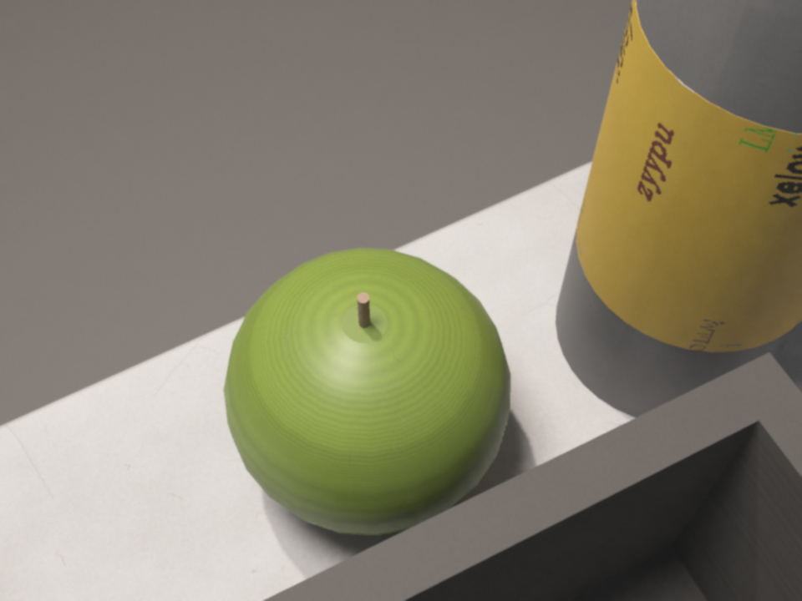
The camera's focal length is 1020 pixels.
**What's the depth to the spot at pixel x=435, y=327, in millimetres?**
218 mm

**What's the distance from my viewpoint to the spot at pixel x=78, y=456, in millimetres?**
266 mm

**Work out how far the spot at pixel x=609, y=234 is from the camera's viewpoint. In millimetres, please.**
227 mm

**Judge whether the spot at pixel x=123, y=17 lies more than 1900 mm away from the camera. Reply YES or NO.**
NO

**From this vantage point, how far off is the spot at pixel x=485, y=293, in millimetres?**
292 mm

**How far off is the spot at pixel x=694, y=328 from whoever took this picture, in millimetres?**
229 mm

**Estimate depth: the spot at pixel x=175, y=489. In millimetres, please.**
261 mm

